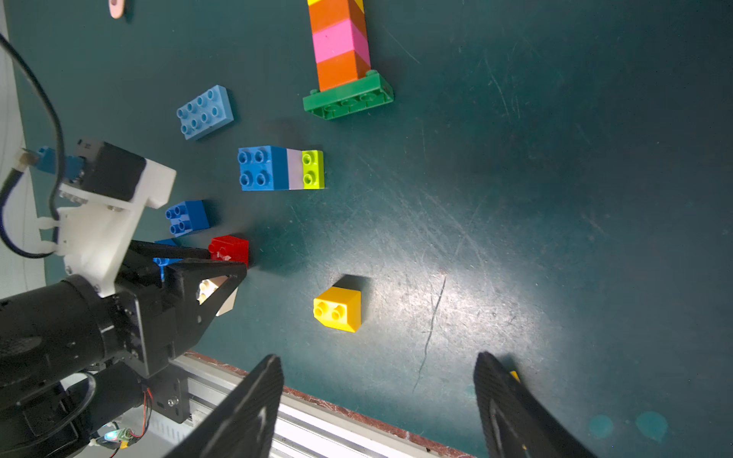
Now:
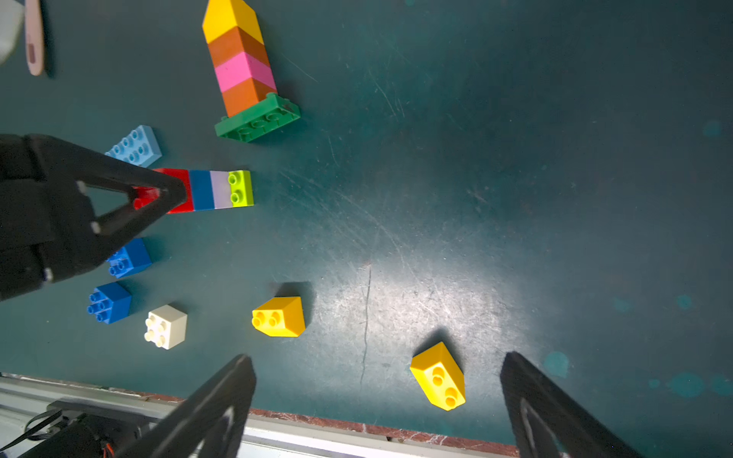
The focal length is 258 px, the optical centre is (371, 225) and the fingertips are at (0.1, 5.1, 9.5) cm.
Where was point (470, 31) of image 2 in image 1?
[628, 27]
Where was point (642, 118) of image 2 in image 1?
out of view
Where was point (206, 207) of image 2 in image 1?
[281, 187]
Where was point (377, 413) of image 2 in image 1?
[426, 425]
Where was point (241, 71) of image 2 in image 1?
[343, 41]
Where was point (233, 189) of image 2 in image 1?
[306, 170]
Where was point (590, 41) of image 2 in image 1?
out of view
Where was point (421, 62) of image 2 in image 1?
[554, 57]
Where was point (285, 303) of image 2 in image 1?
[347, 296]
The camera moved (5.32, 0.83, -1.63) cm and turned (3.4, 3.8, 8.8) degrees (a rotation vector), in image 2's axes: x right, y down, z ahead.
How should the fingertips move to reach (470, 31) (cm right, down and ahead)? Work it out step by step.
Same point in image 1: (628, 27)
Lens distortion: small
Corrected for the turn = (628, 27) rotated by (-3.4, -3.8, -8.8) degrees = (558, 29)
Disparity in x = 558 - 470 = 88 px
Pixels from centre = 558 - 371 = 187 px
Depth = (focal length · move right - pixels from centre · move ahead) / disparity = (258 · 5.32 - 187 · (-1.63)) / 88 = (1372.56 - (-304.81)) / 88 = 1677.37 / 88 = 19.1 cm
Right of the camera ≈ 7.4 cm
Down from the camera ≈ -13.4 cm
From the fingertips = (right, down, depth) - fingertips = (7.4, -13.4, 19.1) - (0.1, 5.1, 9.5) = (7.3, -18.5, 9.6) cm
Between the fingers? no
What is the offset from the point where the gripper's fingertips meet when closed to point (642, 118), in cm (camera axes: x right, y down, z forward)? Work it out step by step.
Same point in image 1: out of view, so can't triangulate
Estimated depth ≈ 16.6 cm
Right of the camera ≈ 17.5 cm
Down from the camera ≈ -6.5 cm
From the fingertips = (right, down, depth) - fingertips = (17.5, -6.5, 16.6) - (0.1, 5.1, 9.5) = (17.4, -11.6, 7.1) cm
Between the fingers? no
